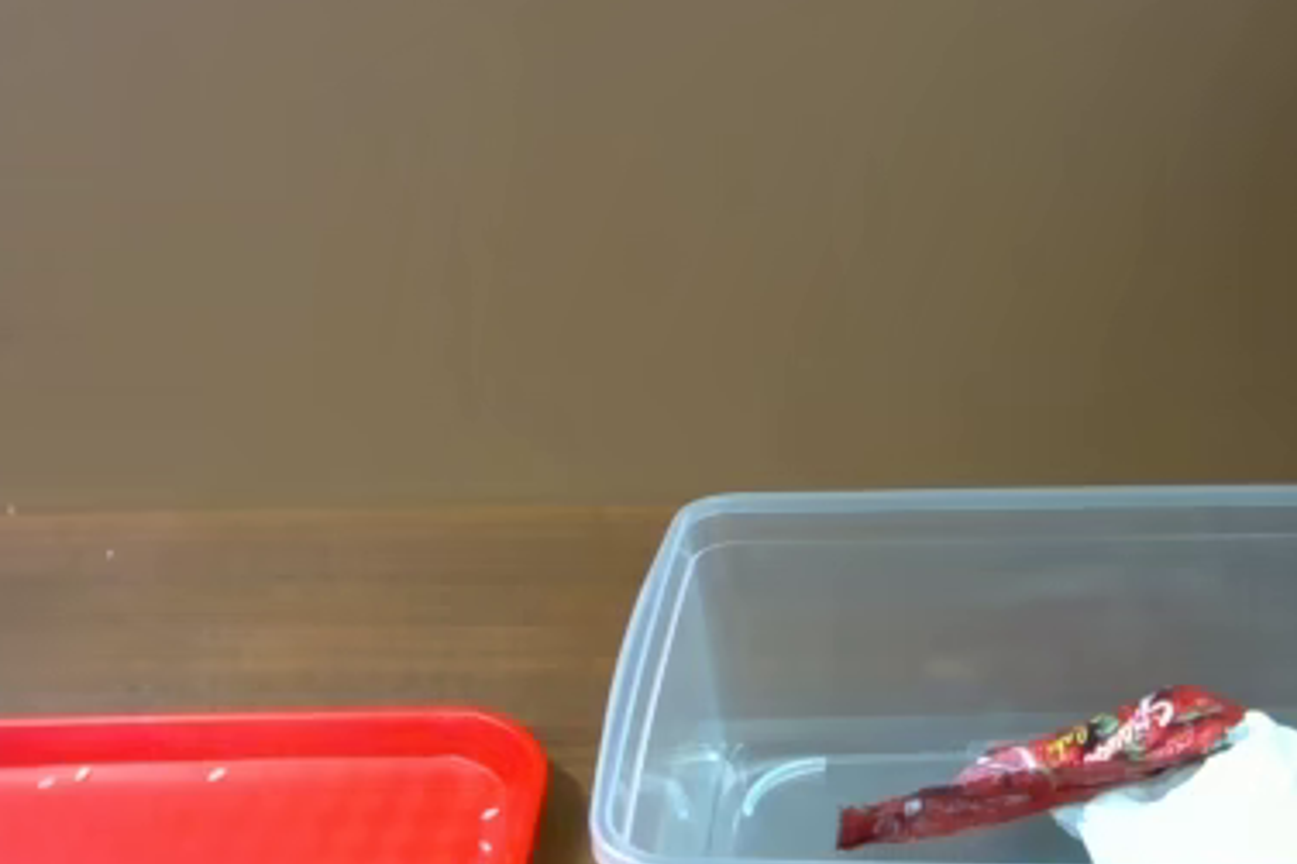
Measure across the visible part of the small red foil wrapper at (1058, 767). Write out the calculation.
Real span ≈ 13.5 cm
Edges: (841, 845), (1233, 706)
Span in the image = √((1233 − 841)² + (845 − 706)²) = 416 px
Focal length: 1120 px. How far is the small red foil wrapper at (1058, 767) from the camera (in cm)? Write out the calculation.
Distance = focal length × real span / span in the image = 1120 × 13.5 / 416 = 36.3 cm
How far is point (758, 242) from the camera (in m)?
0.569
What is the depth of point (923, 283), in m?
0.573
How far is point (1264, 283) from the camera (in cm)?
56.1
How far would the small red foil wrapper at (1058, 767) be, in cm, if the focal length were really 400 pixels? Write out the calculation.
Distance = focal length × real span / span in the image = 400 × 13.5 / 416 = 13.0 cm
